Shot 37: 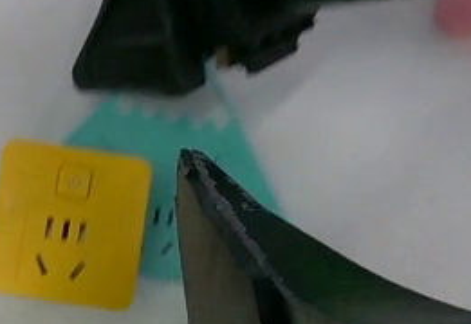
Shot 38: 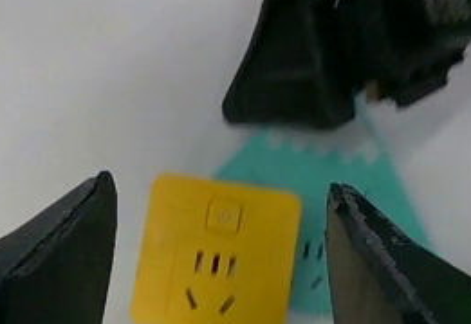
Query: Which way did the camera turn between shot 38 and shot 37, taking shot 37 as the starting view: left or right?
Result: Left
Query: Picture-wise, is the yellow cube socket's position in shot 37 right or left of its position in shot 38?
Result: Left
